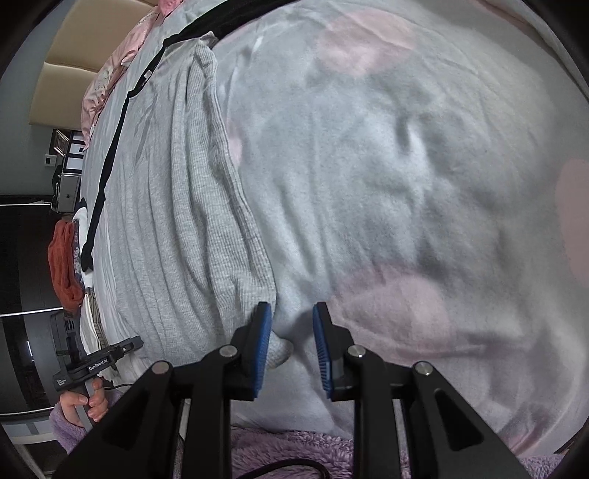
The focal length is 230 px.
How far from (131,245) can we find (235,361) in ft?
0.90

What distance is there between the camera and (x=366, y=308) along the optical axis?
109 millimetres

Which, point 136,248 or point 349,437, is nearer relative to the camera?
point 349,437

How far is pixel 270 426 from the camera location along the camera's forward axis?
0.16m

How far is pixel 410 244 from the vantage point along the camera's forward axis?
3.81 inches

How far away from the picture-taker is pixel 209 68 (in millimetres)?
176

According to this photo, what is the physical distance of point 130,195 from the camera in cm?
26.7

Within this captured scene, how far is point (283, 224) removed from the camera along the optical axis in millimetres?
132

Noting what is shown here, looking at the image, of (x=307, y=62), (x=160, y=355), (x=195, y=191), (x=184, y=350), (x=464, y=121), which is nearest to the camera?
(x=464, y=121)

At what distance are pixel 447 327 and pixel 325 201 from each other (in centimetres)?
9.1

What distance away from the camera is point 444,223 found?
0.09 m

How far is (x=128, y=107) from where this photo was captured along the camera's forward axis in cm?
32.0

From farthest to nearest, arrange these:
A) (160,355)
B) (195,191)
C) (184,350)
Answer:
(160,355)
(184,350)
(195,191)

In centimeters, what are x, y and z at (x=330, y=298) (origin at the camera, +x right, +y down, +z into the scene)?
(2.1, 2.7, 12.0)

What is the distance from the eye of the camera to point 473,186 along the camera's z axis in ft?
0.25

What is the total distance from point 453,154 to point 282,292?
0.401 feet

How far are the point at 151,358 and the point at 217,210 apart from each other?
275 millimetres

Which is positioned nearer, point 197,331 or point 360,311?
point 360,311

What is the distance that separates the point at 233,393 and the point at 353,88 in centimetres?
15.7

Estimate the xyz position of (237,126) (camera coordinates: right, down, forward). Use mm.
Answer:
(-41, -92, 150)

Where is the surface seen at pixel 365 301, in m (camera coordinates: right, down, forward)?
(0.038, 0.027, 0.109)

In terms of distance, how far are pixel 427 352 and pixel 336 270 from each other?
0.07 metres

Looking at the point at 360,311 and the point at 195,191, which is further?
the point at 195,191
